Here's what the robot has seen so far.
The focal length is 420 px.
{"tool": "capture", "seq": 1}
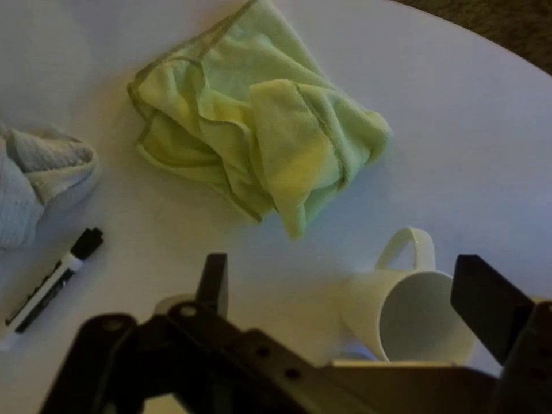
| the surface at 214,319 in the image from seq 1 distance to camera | 11.0cm |
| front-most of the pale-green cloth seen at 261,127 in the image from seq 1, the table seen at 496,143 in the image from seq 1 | The pale-green cloth |
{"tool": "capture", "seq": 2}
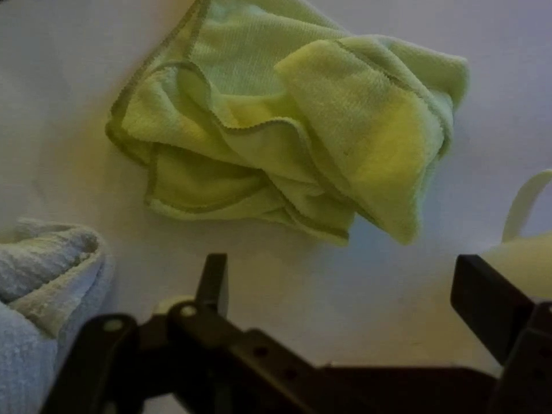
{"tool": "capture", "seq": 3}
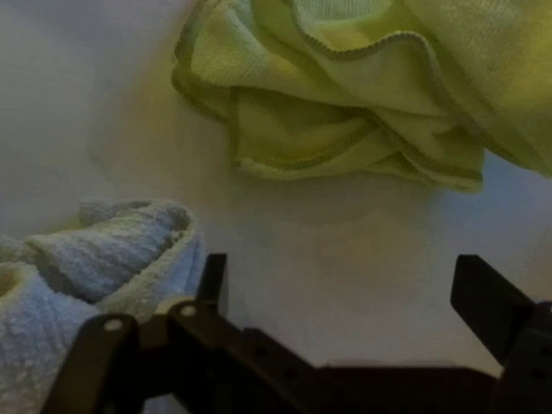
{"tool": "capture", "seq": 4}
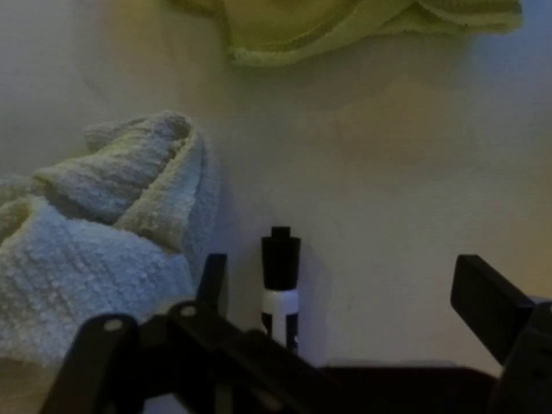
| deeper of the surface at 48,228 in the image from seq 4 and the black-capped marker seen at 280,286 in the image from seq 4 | The black-capped marker seen at 280,286 in the image from seq 4 |
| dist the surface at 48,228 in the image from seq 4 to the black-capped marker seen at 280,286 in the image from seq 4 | 9.8cm |
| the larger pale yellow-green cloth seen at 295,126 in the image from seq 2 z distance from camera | 24.0cm |
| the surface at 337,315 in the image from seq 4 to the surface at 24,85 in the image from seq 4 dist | 18.5cm |
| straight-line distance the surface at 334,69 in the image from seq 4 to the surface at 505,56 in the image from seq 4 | 8.4cm |
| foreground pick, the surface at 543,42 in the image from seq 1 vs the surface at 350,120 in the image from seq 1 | The surface at 350,120 in the image from seq 1 |
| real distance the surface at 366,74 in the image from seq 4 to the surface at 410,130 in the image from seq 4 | 3.4cm |
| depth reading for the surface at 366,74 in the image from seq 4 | 20.6cm |
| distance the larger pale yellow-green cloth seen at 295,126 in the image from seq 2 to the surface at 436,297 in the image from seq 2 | 16.7cm |
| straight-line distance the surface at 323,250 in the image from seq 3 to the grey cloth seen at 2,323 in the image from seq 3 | 14.5cm |
